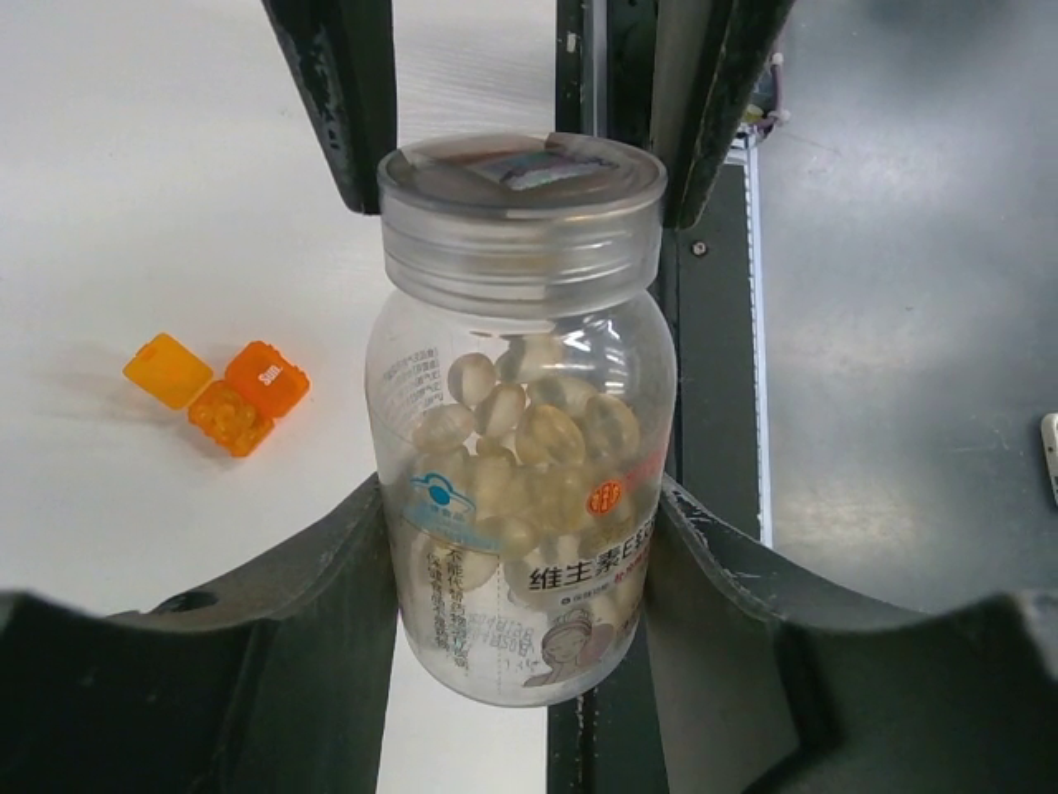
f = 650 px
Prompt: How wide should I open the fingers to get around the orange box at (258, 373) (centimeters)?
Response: About 4.0 centimeters, judging by the image.

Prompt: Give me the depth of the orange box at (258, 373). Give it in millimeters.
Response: 351 millimeters.

